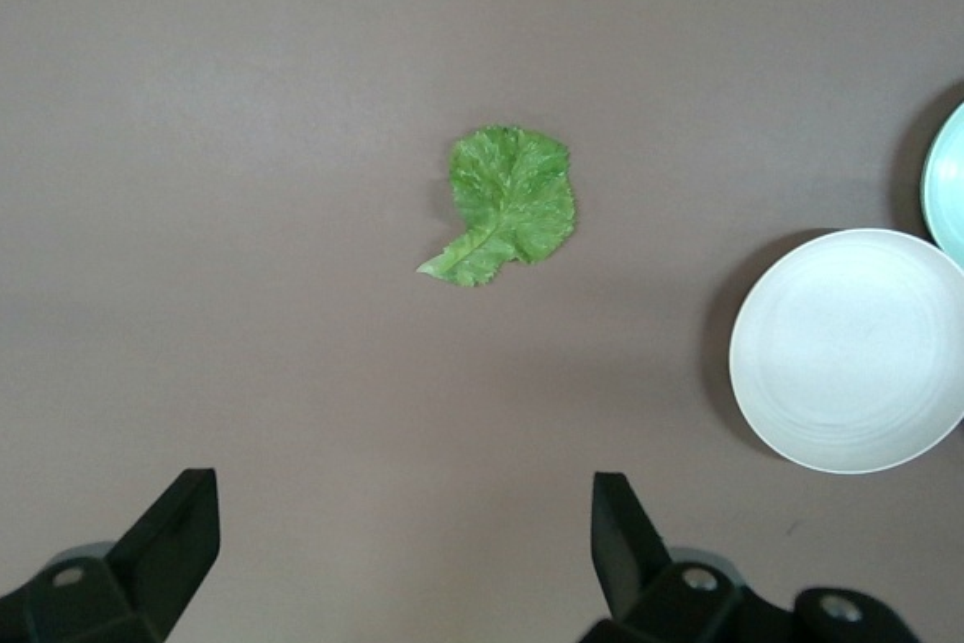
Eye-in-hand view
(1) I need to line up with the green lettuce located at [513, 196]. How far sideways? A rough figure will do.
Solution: Close to 7 cm to the right.
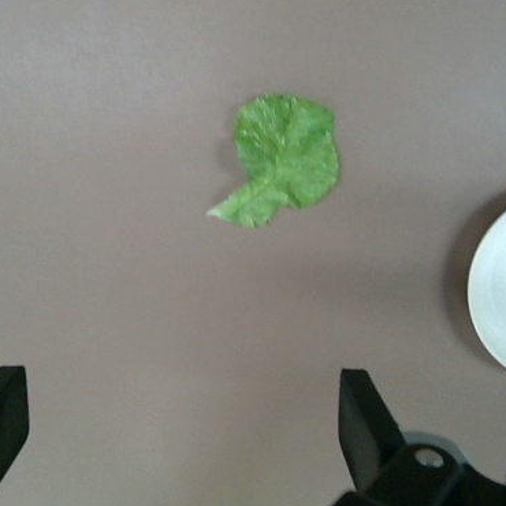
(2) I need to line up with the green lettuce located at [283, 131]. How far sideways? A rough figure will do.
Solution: Close to 8 cm to the right.
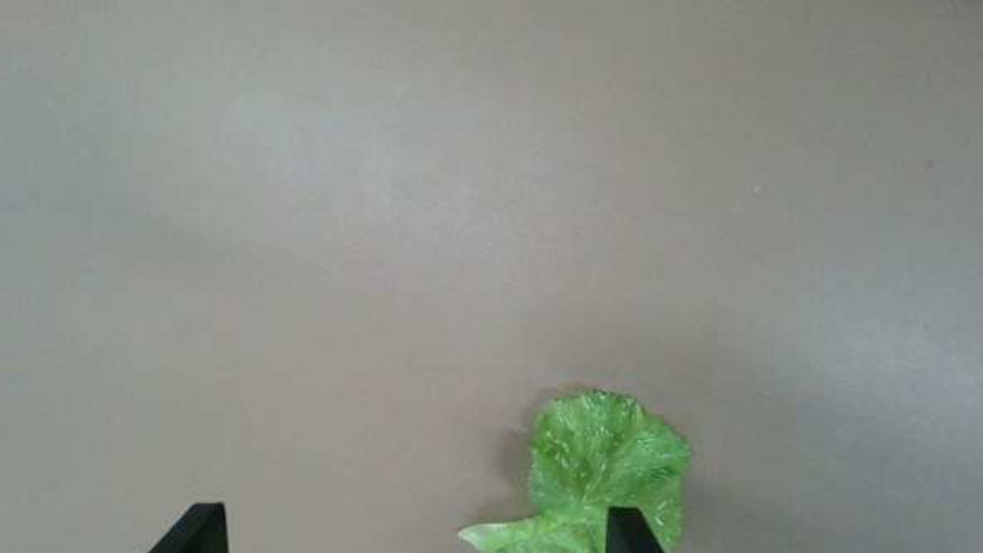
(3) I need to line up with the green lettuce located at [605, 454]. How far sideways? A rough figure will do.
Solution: Close to 11 cm to the right.
